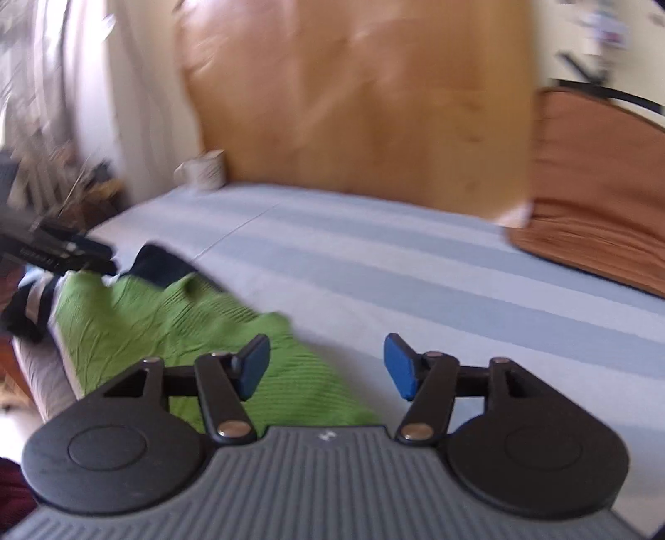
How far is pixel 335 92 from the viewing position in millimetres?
453

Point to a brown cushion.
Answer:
(599, 200)

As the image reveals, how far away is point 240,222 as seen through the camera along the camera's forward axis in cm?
53.0

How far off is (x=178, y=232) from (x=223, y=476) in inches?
21.90

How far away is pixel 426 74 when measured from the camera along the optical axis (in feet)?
1.176

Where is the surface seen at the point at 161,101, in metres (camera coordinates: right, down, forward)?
(-0.546, -0.547, 0.788)

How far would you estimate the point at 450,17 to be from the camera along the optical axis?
29.2cm

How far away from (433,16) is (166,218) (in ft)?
2.084

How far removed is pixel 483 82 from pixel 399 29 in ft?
0.482

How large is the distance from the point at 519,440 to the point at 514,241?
407 mm

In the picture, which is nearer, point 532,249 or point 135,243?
point 532,249

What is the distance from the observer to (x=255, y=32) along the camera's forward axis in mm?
468

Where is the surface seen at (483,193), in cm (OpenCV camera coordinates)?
(21.9, -10.8, 39.3)

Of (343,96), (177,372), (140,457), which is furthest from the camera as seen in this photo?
(343,96)

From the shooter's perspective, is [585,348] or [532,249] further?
[532,249]

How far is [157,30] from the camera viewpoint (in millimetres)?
657

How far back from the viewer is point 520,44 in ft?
0.843

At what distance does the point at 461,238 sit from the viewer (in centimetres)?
40.2
